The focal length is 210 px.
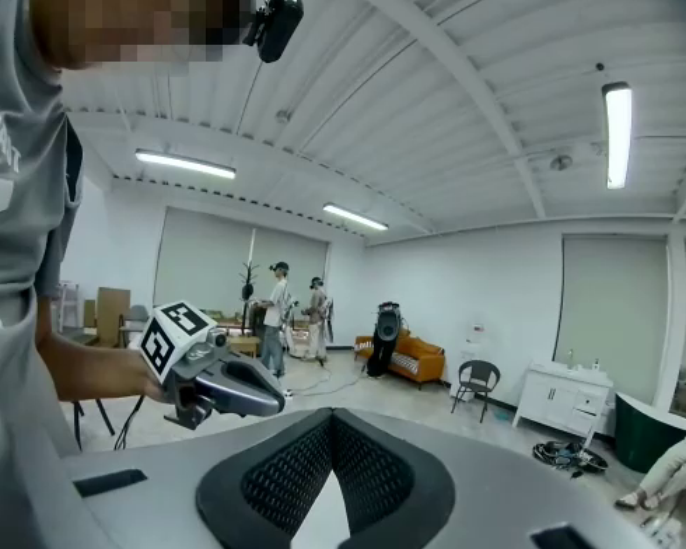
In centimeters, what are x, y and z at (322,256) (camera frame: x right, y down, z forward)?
(-47.1, -41.2, 496.0)

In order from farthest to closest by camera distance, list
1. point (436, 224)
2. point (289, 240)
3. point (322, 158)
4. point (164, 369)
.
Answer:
point (289, 240), point (436, 224), point (322, 158), point (164, 369)

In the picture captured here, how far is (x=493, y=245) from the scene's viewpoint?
9.782 feet

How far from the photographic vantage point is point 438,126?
1.675 m

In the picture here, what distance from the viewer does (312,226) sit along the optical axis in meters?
4.658

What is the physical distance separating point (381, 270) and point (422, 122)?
3.366 m

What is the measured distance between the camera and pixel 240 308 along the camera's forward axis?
395.5 cm

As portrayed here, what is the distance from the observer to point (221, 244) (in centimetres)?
379.4

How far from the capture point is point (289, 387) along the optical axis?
247.3 cm

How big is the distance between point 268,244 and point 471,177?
3.720 meters

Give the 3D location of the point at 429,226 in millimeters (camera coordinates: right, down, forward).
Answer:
(1546, -892, 3718)

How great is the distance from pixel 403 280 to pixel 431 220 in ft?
4.209

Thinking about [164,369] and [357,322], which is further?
[357,322]

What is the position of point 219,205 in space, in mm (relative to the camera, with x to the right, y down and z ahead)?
(-2310, -1369, 3629)

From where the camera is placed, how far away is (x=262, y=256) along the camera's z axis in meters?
4.234

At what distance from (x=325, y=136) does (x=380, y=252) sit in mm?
3213

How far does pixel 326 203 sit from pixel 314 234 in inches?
71.54

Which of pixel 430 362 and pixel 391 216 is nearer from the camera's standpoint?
pixel 430 362

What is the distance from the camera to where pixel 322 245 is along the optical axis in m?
4.962

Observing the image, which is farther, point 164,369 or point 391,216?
point 391,216

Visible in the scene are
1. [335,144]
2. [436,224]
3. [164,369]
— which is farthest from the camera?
[436,224]

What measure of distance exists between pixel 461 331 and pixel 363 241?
3.146 meters

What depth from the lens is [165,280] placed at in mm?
3211
